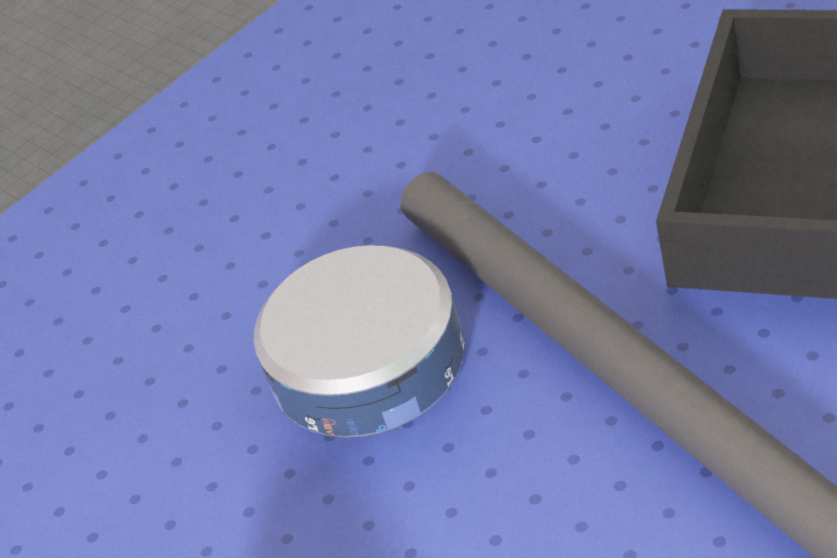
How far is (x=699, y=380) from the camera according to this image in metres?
0.65

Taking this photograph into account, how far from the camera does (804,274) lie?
0.69 metres

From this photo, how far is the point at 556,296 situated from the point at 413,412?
7.6 centimetres

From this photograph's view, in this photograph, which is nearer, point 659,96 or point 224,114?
point 659,96

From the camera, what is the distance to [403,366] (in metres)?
0.68

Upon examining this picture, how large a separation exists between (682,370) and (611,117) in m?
0.19

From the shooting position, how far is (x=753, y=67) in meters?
0.80

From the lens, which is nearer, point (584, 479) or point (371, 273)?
point (584, 479)

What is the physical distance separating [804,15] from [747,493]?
25.6 centimetres

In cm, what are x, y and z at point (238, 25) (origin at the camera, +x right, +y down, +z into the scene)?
(-26.7, -37.5, 251.1)

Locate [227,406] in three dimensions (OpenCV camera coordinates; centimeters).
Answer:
(-8.2, 5.5, 72.9)

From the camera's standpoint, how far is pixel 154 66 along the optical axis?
8.148 ft

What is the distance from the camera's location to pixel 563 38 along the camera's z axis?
2.827 ft

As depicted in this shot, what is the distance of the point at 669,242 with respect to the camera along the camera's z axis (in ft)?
2.30

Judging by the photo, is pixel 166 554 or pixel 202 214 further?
pixel 202 214

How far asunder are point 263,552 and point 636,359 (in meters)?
0.17

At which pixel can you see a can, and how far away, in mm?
(360,341), 689 mm

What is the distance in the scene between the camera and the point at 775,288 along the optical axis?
2.301ft
